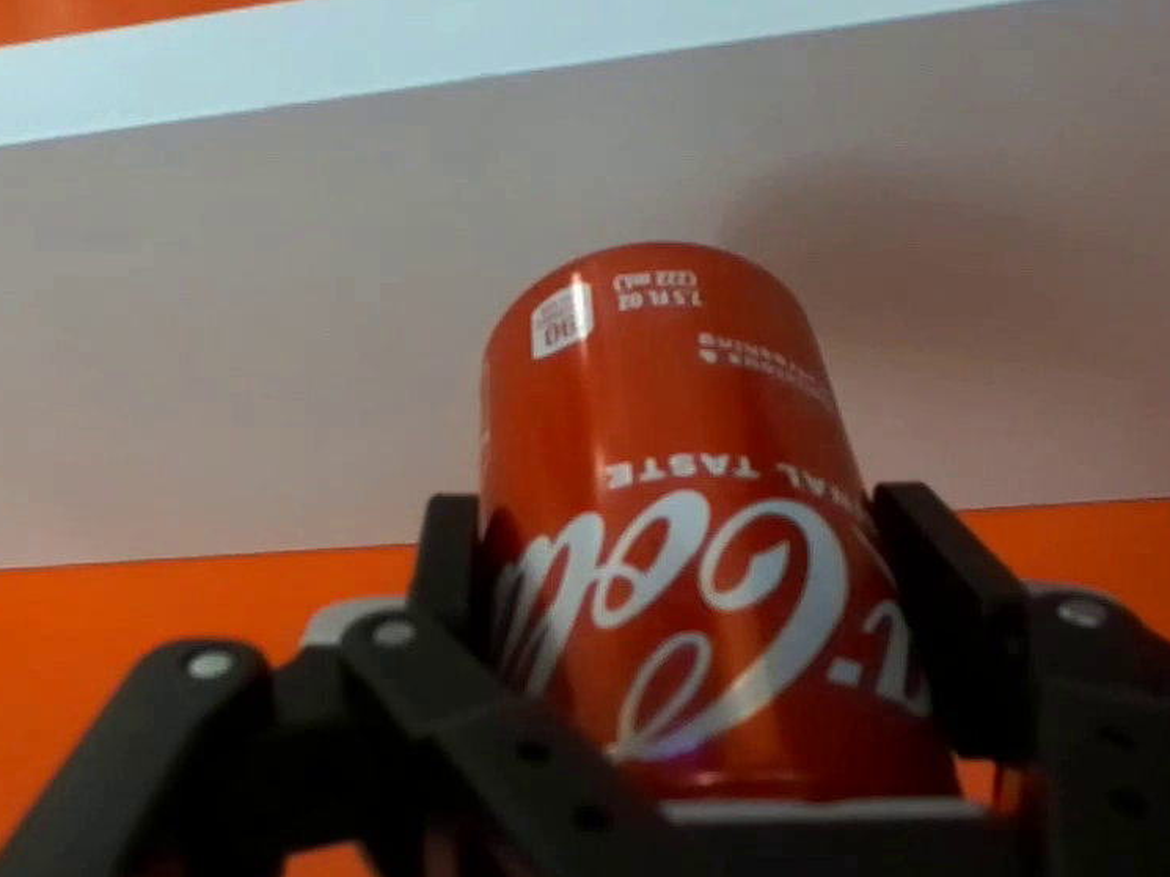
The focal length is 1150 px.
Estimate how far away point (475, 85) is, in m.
0.194
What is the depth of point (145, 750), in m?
0.103
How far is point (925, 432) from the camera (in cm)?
30.1
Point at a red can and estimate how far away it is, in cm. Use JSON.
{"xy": [696, 618], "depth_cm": 12.6}
